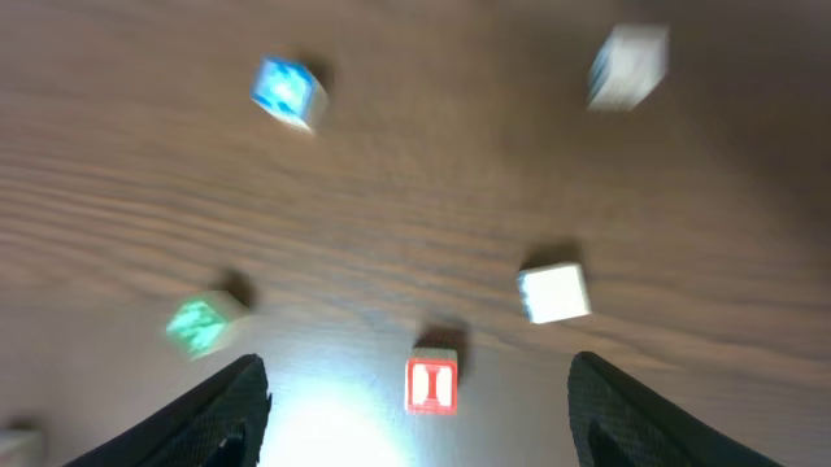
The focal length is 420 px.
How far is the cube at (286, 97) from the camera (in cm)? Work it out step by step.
Real size ~ 3.8 cm
Opposite edges: (276, 118), (303, 65)
Apparent size = sqrt((303 - 276)**2 + (118 - 65)**2) = 59 px
Distance = focal length * real size / apparent size = 420 * 3.8 / 59 = 27.1 cm
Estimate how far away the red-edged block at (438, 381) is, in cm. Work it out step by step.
Real size ~ 2.9 cm
Opposite edges: (407, 380), (456, 382)
Apparent size = sqrt((456 - 407)**2 + (382 - 380)**2) = 49 px
Distance = focal length * real size / apparent size = 420 * 2.9 / 49 = 24.9 cm
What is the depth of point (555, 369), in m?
0.271
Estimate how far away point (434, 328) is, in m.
0.280
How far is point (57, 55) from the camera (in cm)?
31.9
